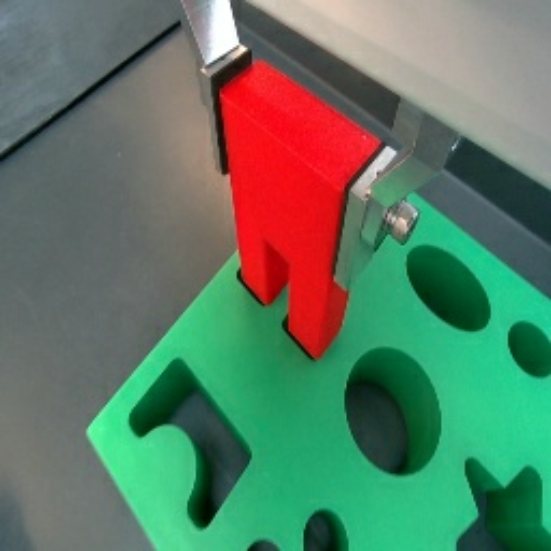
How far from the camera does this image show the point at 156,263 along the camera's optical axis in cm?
27.3

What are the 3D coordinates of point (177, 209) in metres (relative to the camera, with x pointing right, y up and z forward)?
(-0.080, 0.043, 0.294)

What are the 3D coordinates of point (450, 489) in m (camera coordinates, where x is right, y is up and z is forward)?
(0.091, -0.081, 0.167)

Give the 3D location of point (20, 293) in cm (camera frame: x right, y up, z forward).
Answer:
(-19.7, -1.1, 26.3)

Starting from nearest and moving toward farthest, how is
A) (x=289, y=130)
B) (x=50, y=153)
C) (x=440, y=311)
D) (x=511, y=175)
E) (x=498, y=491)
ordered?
(x=289, y=130) → (x=498, y=491) → (x=440, y=311) → (x=511, y=175) → (x=50, y=153)

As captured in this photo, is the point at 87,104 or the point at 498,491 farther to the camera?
the point at 87,104

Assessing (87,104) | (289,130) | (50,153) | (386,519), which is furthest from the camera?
(87,104)

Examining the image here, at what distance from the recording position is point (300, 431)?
0.177m

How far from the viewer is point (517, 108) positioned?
6.0cm

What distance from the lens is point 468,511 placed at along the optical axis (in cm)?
16.3

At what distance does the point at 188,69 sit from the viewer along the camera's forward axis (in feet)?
1.204

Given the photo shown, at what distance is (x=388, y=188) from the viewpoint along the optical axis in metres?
0.101

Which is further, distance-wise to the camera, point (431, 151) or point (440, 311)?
point (440, 311)

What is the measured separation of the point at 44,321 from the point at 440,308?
0.300 meters

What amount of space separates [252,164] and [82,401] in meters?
0.184

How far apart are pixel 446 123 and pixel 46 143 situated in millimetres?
368

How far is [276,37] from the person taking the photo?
0.371m

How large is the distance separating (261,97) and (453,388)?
15.5 cm

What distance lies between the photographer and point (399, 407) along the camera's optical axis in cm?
22.8

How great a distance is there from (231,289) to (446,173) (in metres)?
0.228

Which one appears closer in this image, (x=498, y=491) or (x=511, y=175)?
(x=498, y=491)

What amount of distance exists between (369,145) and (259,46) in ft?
1.026

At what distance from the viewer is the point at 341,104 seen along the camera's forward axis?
0.345m
